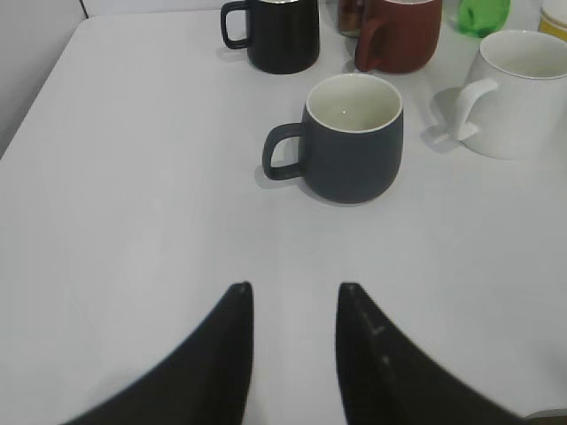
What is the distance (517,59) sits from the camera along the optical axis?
42.1 centimetres

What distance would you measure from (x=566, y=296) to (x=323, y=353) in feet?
0.582

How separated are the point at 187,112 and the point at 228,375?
424 millimetres

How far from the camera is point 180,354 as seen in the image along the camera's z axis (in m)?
0.082

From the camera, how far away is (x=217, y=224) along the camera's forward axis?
0.367m

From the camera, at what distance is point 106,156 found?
431 millimetres

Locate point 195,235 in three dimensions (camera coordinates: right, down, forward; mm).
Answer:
(-73, 32, 359)

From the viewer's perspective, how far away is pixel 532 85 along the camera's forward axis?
364mm

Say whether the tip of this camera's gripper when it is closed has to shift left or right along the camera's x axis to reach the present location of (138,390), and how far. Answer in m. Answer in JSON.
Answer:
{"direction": "left", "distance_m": 0.026}

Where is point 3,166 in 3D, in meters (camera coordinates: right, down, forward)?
(-0.271, -0.031, 0.426)

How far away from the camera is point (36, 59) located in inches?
21.51

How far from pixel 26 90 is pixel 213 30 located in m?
0.248

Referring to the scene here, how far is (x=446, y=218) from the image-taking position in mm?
362

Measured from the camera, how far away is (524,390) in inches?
10.56

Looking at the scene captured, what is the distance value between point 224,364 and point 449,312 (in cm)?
26.3

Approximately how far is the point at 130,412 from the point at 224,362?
0.020 m

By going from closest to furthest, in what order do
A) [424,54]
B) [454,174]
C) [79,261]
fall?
[79,261]
[454,174]
[424,54]

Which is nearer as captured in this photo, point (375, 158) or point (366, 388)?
point (366, 388)

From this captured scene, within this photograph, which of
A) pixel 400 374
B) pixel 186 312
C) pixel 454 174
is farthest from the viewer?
pixel 454 174

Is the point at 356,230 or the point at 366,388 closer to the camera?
the point at 366,388

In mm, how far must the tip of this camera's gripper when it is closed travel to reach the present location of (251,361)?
15

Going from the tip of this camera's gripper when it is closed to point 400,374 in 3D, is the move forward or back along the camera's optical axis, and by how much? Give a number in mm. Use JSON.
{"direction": "back", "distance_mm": 45}

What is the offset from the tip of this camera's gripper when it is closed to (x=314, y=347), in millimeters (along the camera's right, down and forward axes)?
(18, 65, 171)

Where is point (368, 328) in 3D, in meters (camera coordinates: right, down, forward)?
(0.018, 0.027, 0.091)

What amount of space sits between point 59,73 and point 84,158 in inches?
6.89

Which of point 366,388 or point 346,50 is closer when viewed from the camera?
point 366,388

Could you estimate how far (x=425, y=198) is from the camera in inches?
14.86
